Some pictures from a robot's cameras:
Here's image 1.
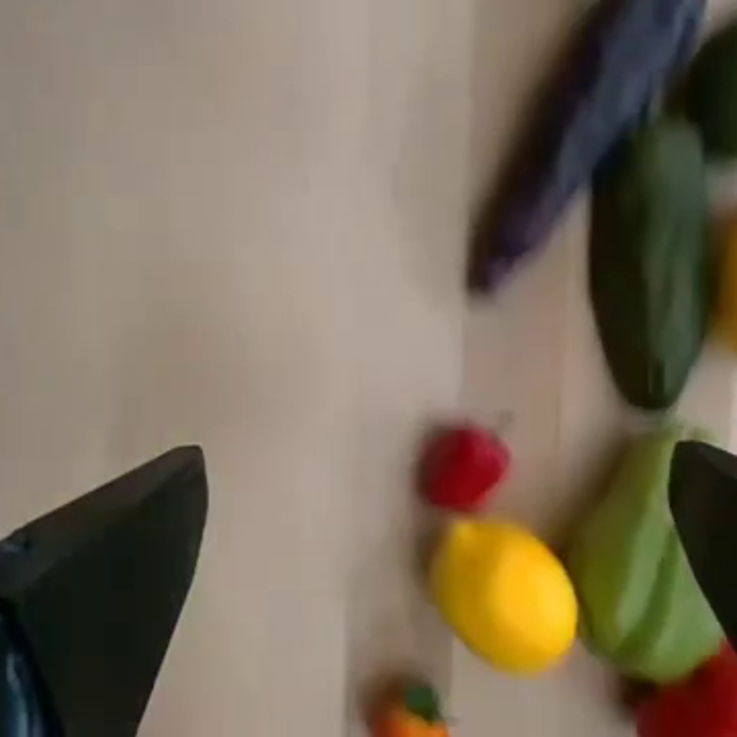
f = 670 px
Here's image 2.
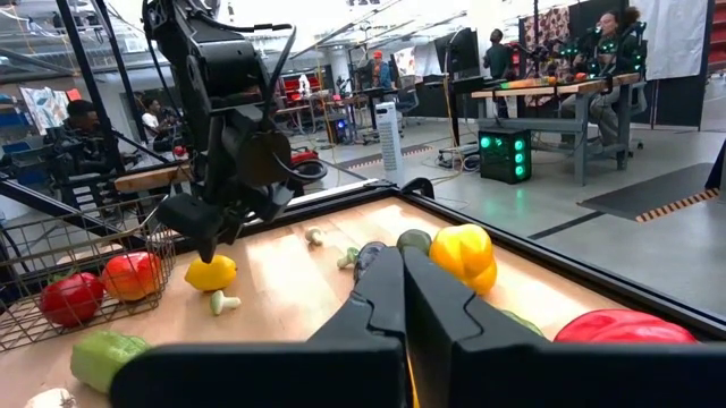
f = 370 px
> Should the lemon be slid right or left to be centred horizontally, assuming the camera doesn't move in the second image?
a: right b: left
a
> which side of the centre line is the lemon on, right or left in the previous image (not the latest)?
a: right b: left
a
